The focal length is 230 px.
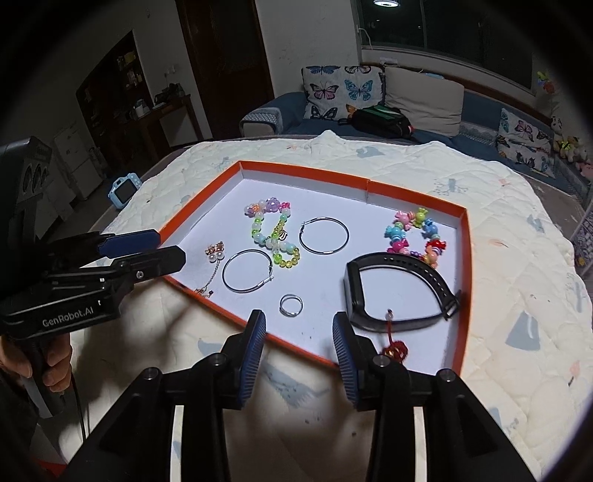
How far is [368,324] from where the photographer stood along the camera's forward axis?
0.492 feet

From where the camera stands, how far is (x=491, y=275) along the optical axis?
162 millimetres

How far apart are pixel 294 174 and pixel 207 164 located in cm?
21.8

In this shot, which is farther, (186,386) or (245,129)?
(245,129)

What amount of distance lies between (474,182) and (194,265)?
0.393 metres

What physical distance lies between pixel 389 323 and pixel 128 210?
458 mm

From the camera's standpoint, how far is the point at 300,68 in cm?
144.5

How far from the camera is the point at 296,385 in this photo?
0.140 meters

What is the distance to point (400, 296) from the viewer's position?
17.1 cm

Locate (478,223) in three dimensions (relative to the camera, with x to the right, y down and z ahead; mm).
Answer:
(213, -39, 205)

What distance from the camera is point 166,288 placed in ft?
0.677

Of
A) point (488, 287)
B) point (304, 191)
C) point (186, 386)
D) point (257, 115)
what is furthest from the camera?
point (257, 115)

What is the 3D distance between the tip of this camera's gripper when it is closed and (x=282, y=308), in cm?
5.2

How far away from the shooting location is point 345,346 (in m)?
0.091

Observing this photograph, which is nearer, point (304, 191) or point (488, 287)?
point (488, 287)

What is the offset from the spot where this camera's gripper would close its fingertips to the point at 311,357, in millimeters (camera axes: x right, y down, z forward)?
(8, 26, 2)

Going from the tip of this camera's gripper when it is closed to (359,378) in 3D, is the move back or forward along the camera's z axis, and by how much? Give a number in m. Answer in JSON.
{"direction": "back", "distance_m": 0.058}

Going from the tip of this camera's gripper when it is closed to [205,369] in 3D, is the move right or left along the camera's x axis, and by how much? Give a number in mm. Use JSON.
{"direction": "left", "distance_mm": 34}

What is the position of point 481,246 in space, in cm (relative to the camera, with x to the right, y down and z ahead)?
(19.7, -1.0, 18.5)

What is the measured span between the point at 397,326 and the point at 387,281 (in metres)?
0.049

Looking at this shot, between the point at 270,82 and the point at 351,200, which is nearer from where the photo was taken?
the point at 351,200

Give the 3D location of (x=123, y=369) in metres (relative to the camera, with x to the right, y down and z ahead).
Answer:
(-0.168, 0.108, 0.150)

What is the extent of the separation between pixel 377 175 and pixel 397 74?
1.561m

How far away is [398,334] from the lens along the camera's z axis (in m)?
0.152

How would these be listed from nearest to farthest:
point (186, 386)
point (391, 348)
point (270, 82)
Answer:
point (186, 386), point (391, 348), point (270, 82)

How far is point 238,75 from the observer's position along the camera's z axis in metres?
1.639

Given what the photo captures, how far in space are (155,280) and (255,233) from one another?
0.124m
